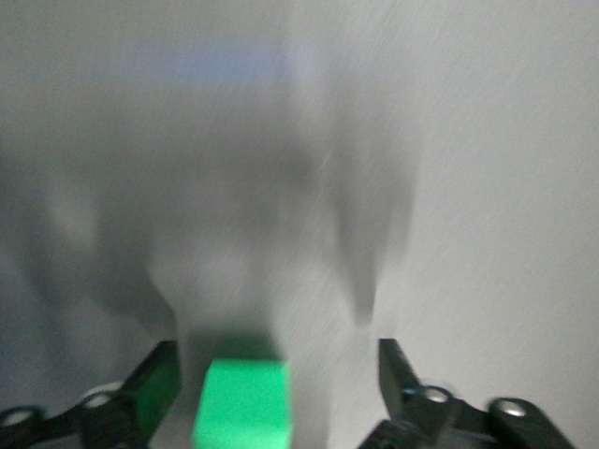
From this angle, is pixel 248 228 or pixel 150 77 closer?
pixel 150 77

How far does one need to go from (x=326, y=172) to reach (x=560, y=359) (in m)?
0.157

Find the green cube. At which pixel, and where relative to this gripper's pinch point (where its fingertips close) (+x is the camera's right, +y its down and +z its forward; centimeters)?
(243, 402), offset (-1.2, 0.4, -2.8)

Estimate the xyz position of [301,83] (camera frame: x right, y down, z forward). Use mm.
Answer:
(0, -50, 124)

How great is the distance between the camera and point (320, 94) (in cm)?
12.6

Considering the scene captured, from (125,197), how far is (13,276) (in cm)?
5.6

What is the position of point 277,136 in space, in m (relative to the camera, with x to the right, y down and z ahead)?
(-0.009, -0.033, 0.130)

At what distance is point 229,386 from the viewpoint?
144mm

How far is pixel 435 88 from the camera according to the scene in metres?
0.129

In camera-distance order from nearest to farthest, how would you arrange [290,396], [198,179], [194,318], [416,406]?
[416,406] → [198,179] → [194,318] → [290,396]

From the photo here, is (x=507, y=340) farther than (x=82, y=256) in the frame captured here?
Yes

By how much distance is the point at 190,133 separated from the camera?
12.7cm

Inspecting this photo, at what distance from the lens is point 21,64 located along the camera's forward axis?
0.114 meters

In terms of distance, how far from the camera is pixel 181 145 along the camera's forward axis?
12.8 cm

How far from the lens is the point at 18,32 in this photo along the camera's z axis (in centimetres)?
11.1

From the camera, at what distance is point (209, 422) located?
0.127 meters

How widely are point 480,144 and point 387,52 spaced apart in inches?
1.98

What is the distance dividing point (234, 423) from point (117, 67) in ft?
0.417
